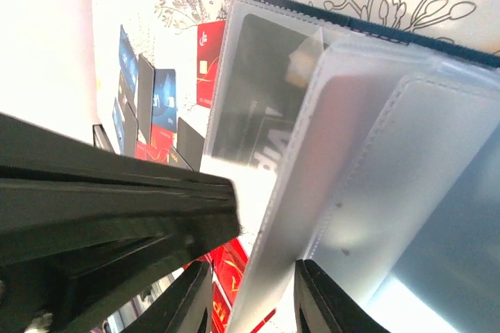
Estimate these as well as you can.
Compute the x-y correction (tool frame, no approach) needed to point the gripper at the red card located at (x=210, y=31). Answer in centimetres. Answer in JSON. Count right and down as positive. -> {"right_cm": -3.2, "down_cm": -7.0}
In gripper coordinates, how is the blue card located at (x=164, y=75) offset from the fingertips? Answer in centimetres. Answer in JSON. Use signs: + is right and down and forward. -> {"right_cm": -8.4, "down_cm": -3.3, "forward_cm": 20.1}
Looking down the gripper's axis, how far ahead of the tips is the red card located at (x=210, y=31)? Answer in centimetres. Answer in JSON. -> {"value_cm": 13.5}
